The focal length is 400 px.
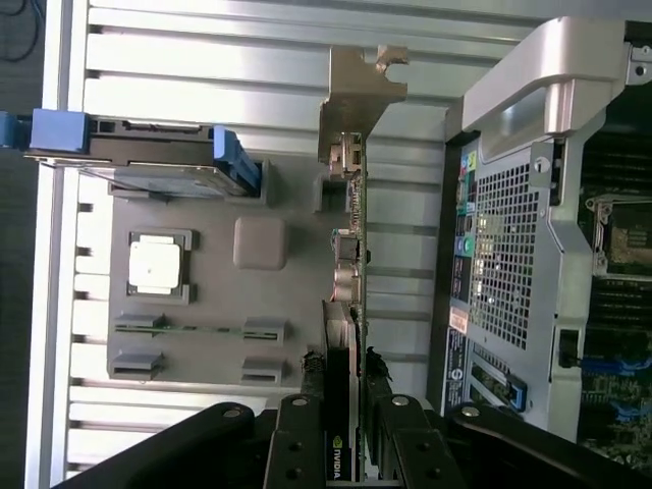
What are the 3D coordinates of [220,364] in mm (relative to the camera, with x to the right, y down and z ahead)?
(-94, 104, 362)

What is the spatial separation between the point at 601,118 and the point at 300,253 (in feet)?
0.785

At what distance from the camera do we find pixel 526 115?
0.792 feet

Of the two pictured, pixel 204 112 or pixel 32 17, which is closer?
pixel 204 112

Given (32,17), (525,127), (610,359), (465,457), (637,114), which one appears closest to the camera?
(465,457)

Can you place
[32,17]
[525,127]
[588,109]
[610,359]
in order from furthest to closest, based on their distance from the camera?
1. [32,17]
2. [610,359]
3. [525,127]
4. [588,109]

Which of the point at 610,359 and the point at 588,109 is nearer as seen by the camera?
the point at 588,109

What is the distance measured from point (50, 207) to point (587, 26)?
420mm

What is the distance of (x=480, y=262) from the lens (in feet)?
0.997

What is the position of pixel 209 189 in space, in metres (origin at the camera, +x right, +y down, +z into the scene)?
(-0.084, -0.043, 0.293)

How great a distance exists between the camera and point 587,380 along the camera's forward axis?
36.1cm

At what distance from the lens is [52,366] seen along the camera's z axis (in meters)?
0.370

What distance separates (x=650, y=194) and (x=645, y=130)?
5.7cm

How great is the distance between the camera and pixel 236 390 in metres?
0.372

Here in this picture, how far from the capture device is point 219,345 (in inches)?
14.21

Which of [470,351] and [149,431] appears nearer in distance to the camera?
[470,351]

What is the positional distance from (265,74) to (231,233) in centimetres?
14.8

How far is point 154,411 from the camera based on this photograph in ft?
1.216

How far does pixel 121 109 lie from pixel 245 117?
11.3 cm

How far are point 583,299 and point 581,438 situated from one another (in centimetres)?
23.8

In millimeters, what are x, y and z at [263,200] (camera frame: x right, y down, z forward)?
(-49, -39, 321)

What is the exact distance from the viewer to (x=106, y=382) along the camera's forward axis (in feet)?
1.216

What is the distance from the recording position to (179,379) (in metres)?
0.360
